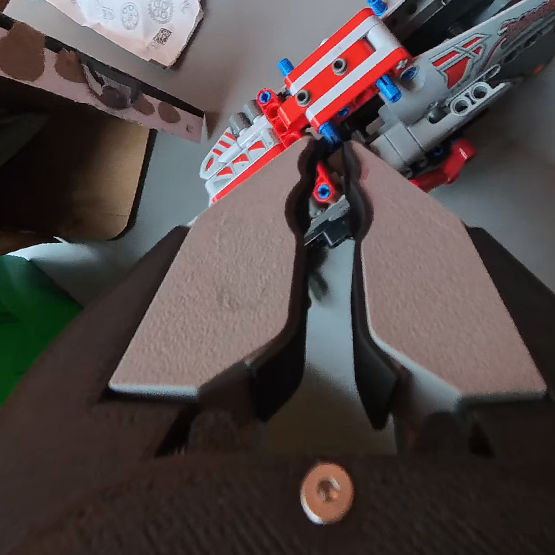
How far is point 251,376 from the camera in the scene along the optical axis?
2.87 inches

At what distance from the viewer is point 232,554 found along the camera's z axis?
5.3 centimetres

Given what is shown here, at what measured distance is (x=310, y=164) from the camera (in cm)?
12.1

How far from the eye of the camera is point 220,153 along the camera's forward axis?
17.8 centimetres

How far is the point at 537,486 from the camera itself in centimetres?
5.3

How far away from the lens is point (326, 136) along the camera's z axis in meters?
0.14

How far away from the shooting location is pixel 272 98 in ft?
0.51

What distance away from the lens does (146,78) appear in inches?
11.70

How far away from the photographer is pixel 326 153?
5.54 inches
